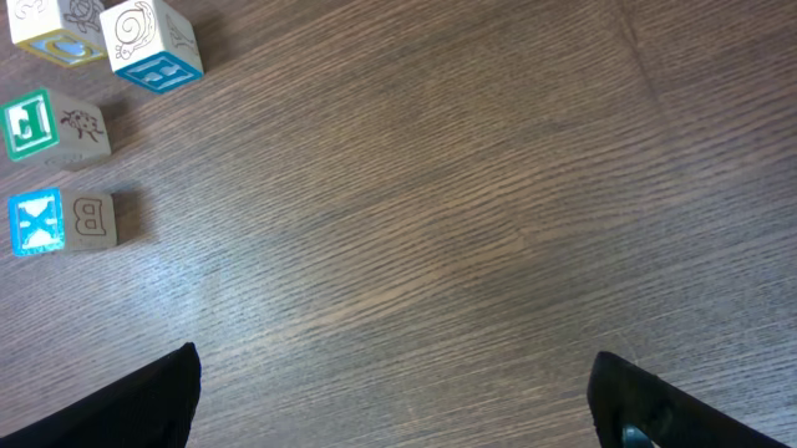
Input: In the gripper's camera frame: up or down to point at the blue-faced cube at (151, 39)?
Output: up
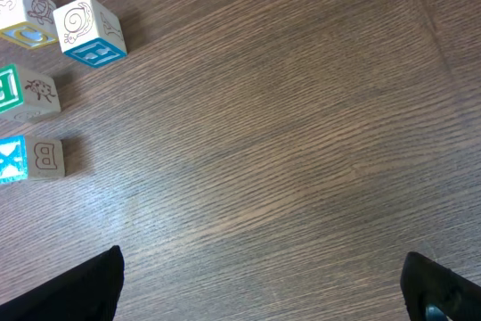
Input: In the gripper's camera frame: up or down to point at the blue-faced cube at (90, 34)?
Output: up
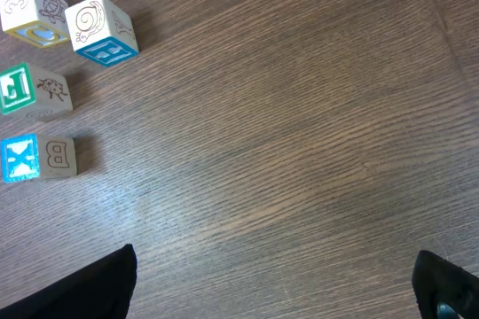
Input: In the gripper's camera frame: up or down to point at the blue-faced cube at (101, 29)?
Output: up
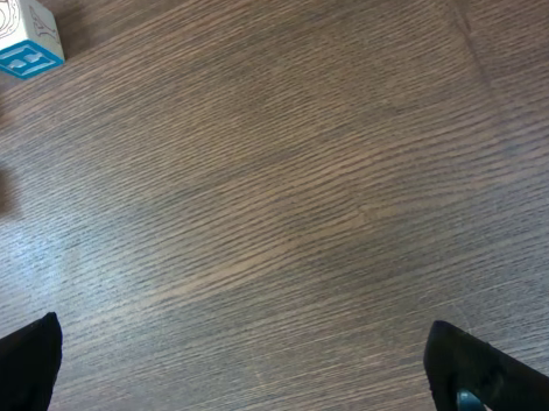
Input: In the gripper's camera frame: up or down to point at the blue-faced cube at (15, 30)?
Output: up
